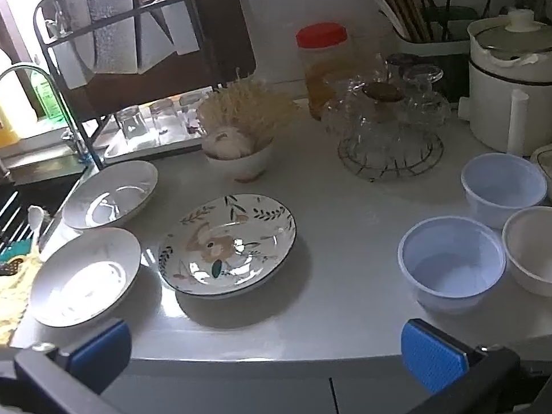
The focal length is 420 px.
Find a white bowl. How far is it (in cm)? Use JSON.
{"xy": [550, 250], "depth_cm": 43.0}
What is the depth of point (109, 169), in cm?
75.4
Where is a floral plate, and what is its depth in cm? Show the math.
Position in the image: (227, 244)
Endpoints: (159, 268), (295, 222)
Size in pixels = sqrt((295 - 159)^2 + (268 - 222)^2) = 144 px
Real size: about 18.6 cm
Depth = focal length * real size / size in pixels = 420 * 18.6 / 144 = 54.3 cm
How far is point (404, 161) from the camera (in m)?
0.610
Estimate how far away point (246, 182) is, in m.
0.677
